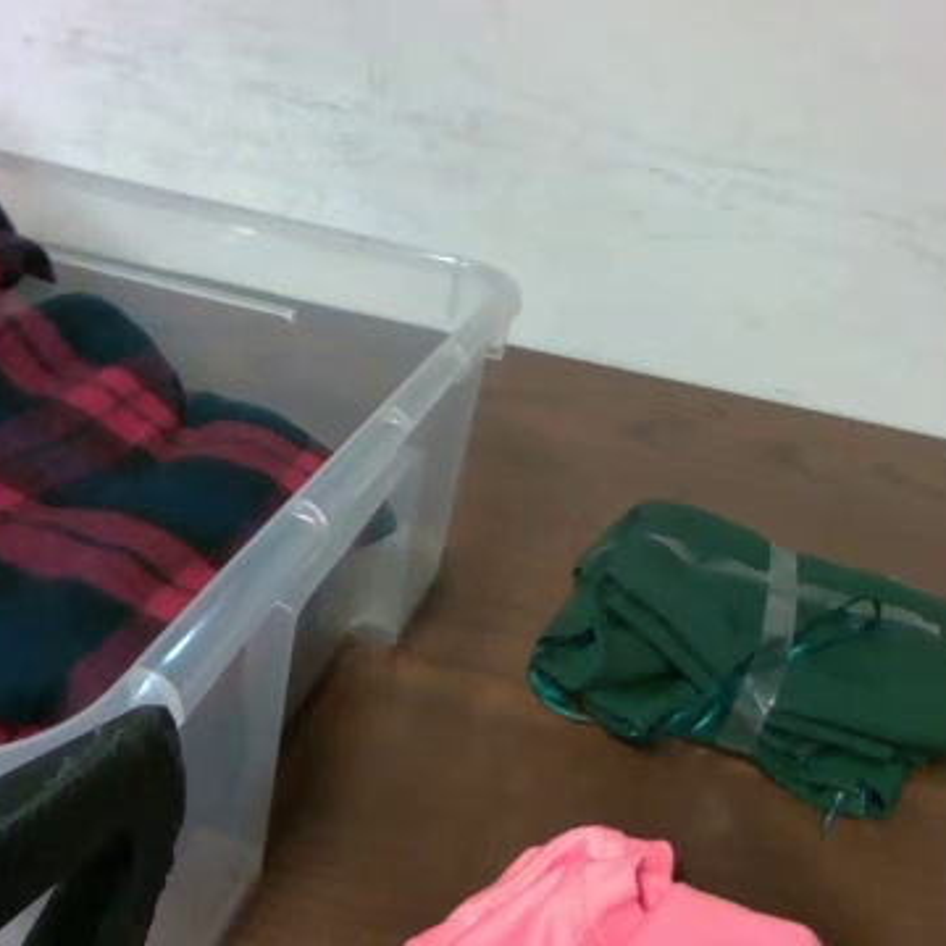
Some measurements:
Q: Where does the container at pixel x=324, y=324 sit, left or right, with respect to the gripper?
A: left
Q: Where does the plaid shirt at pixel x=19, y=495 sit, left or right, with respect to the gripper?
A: left
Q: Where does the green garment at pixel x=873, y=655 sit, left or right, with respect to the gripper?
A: right
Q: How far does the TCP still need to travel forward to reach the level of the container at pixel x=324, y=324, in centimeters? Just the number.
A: 28.0
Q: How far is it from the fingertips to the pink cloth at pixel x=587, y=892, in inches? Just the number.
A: 6.3
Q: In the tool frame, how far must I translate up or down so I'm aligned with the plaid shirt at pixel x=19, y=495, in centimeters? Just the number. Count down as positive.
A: 3.3
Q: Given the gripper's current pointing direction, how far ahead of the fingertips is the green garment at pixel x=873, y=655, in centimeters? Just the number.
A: 19.1
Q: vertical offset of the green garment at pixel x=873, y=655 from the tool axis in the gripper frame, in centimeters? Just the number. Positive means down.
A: 12.5
